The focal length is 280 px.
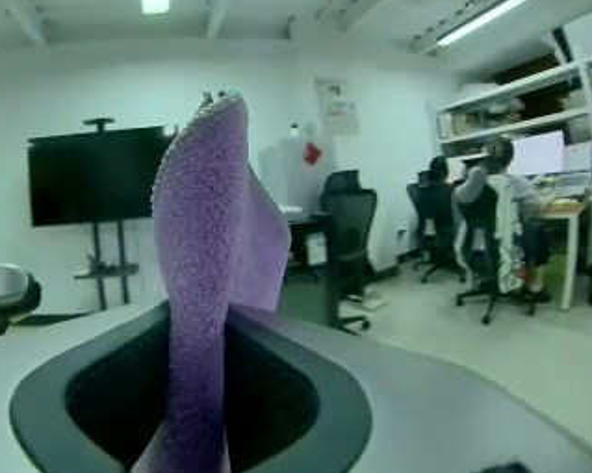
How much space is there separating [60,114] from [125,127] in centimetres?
106.4

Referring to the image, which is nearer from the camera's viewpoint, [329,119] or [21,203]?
[21,203]

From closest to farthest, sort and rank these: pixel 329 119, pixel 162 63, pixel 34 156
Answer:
pixel 34 156 → pixel 162 63 → pixel 329 119

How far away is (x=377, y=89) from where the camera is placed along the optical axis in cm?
547.3

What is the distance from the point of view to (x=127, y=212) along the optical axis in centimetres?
285.4

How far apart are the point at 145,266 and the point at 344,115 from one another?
422.3 cm

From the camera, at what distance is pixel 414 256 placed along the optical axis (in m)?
6.304

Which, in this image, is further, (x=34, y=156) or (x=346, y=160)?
(x=346, y=160)

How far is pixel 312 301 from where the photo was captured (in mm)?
1535

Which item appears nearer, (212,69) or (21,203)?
(21,203)

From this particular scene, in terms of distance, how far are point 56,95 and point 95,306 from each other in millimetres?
3346

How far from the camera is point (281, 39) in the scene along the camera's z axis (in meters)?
4.521

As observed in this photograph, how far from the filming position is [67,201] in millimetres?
2519

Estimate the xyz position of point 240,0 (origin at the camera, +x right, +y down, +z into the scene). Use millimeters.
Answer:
(-598, -3716, 3481)

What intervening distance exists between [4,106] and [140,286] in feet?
11.702

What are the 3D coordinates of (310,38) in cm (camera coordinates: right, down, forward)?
(53.6, -360.8, 461.5)

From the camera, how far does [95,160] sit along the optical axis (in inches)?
102.04

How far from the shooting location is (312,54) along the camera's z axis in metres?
4.647

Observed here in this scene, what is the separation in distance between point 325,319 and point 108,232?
3.141 meters

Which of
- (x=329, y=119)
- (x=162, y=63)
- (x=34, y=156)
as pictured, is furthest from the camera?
(x=329, y=119)

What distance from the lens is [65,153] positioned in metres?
2.413

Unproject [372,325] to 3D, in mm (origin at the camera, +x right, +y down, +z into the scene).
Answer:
(1103, 1263, 4322)

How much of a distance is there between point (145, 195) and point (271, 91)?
115.57 inches
